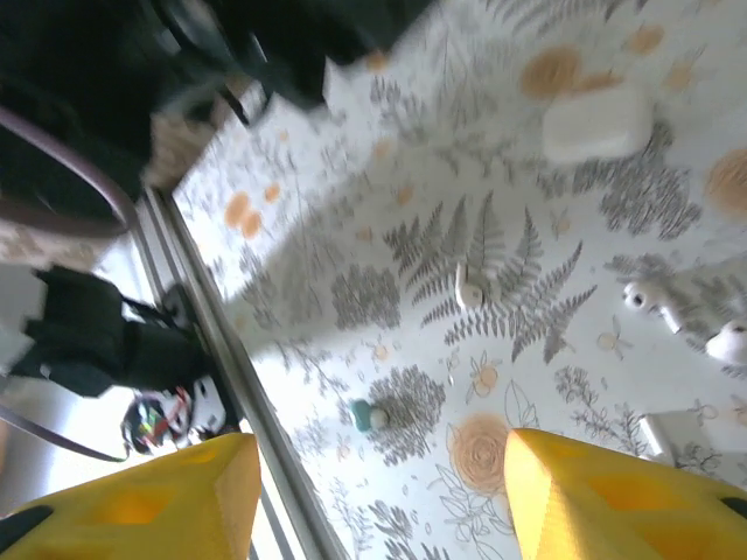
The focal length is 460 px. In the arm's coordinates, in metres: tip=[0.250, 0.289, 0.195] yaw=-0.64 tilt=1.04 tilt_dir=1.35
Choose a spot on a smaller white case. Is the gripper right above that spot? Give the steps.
Smaller white case: pixel (605, 123)
Where the gripper would land: (588, 481)
Offset right in the image ≈ 0.055 m
Offset up in the image ≈ 0.181 m
Image right, in the arm's axes = (cos(yaw), sin(yaw)) = (cos(-0.64), sin(-0.64)) = (0.802, -0.597)
Image up, in the arm's axes = (-sin(yaw), cos(yaw)) = (0.597, 0.802)
Move = offset right × image right + offset up × image up = 0.055 × (0.802, -0.597) + 0.181 × (0.597, 0.802) = (0.152, 0.112) m
New position = tip + move = (0.250, 0.289) + (0.152, 0.112) = (0.402, 0.401) m
Length of the move = √(0.152² + 0.112²) = 0.189 m
Lined up (within 0.02 m)? 0.189 ≥ 0.02, so no
